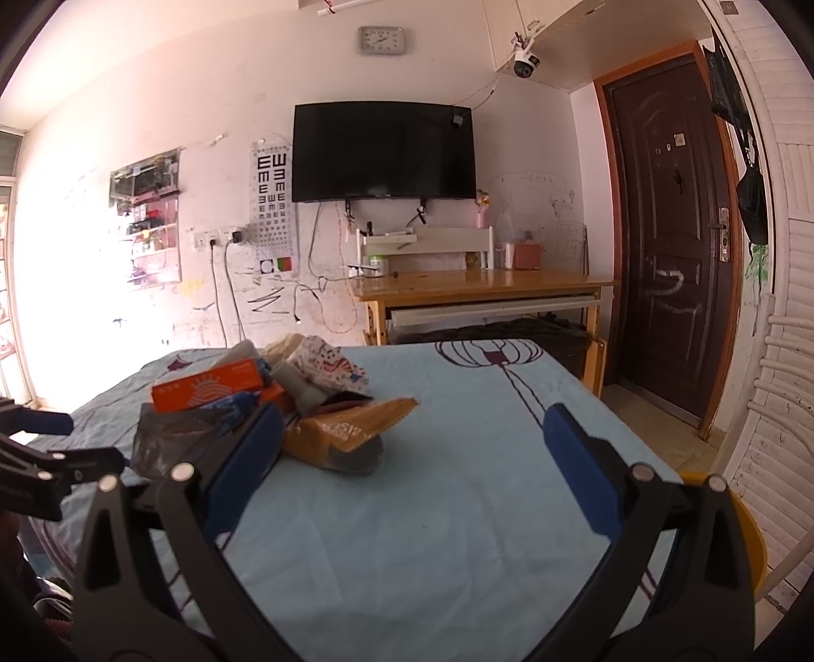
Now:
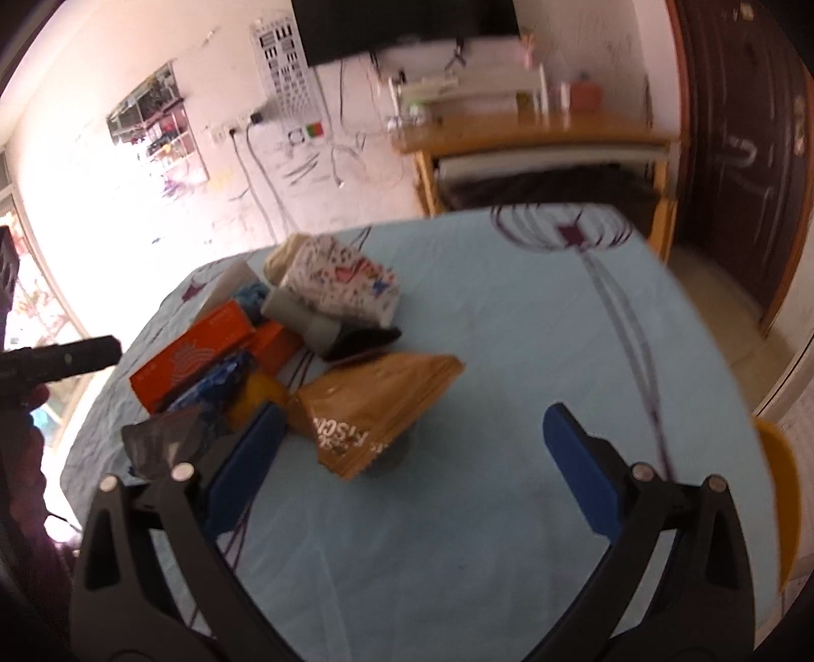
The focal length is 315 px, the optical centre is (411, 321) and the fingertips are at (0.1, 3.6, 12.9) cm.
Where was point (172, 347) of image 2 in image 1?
[196, 376]
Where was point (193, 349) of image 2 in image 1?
[214, 383]
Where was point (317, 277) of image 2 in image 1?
[313, 362]
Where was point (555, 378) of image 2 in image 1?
[480, 431]
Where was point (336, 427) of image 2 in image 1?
[340, 424]
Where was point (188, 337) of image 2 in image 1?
[212, 373]
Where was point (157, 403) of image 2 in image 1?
[171, 415]
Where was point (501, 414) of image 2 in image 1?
[442, 448]
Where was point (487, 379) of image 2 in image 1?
[430, 431]
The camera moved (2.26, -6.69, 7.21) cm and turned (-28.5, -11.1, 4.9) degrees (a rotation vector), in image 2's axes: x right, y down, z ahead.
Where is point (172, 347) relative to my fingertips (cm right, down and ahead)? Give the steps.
Match in image 1: (196, 376)
Lens distortion: too large to triangulate
Estimated depth ≈ 14.6 cm
Right of the camera ≈ -14.2 cm
Down from the camera ≈ 1.6 cm
From the fingertips = (right, down, depth) - fingertips = (-14.2, 1.6, 14.6) - (0.1, 3.6, 12.9) = (-14.3, -2.0, 1.7) cm
Would the fingertips close on that exact spot? no
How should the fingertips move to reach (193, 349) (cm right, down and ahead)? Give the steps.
Match in image 1: (214, 383)
Lens distortion: too large to triangulate
Estimated depth ≈ 15.1 cm
Right of the camera ≈ -12.8 cm
Down from the camera ≈ 1.6 cm
From the fingertips = (right, down, depth) - fingertips = (-12.8, 1.6, 15.1) - (0.1, 3.6, 12.9) = (-12.9, -2.0, 2.2) cm
Would the fingertips close on that exact spot? no
